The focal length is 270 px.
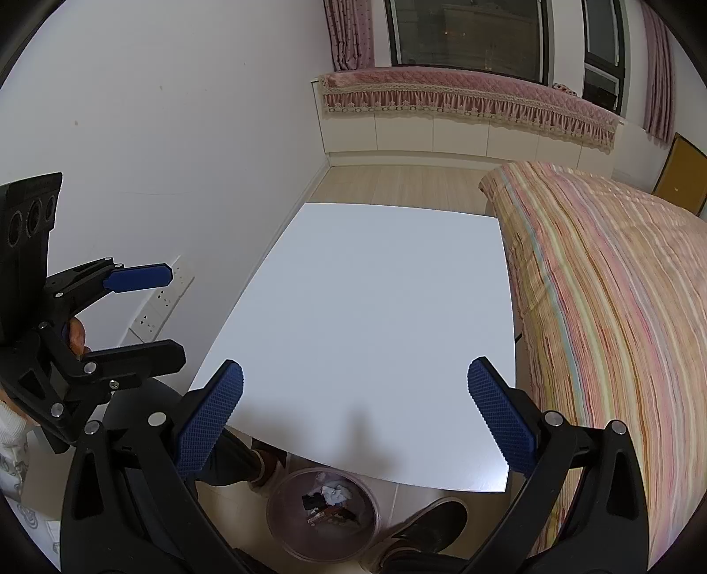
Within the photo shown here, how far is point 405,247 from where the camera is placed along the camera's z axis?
0.37 metres

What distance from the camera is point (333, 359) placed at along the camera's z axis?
274mm

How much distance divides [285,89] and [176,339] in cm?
115.9

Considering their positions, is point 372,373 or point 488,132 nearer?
point 372,373

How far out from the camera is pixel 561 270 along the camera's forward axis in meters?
0.43

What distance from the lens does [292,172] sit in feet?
4.03

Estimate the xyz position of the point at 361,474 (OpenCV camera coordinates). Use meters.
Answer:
(0.008, 0.160, 0.194)

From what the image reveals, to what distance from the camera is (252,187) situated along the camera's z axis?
93.6 centimetres

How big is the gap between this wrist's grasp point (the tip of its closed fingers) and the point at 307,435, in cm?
14.3

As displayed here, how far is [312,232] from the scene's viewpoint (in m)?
0.42

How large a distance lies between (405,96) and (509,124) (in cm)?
61.8

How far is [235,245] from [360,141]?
3.571 feet

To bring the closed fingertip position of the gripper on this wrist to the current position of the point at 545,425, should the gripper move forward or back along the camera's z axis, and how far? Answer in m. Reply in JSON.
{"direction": "back", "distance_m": 0.068}

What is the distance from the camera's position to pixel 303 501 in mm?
498

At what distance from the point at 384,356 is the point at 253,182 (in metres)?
0.92

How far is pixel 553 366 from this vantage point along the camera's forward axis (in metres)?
0.34

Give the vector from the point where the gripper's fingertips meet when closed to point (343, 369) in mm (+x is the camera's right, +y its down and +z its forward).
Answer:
(-10, 45, 136)

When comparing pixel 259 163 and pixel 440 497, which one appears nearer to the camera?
pixel 440 497

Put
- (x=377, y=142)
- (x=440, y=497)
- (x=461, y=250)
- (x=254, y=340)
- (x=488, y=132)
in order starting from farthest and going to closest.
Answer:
(x=377, y=142)
(x=488, y=132)
(x=440, y=497)
(x=461, y=250)
(x=254, y=340)

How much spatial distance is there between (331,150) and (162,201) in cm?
129.8

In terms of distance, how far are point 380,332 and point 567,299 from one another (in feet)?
1.25

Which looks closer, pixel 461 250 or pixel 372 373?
pixel 372 373

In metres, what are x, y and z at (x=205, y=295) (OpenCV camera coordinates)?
(-0.454, 0.023, 0.756)

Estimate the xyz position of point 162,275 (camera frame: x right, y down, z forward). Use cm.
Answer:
(-15.1, -1.0, 17.8)

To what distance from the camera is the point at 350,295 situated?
0.33 meters

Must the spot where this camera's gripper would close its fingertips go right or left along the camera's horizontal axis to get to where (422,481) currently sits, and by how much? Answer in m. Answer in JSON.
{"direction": "right", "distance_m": 0.058}

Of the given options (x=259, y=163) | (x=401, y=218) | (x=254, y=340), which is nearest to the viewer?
(x=254, y=340)
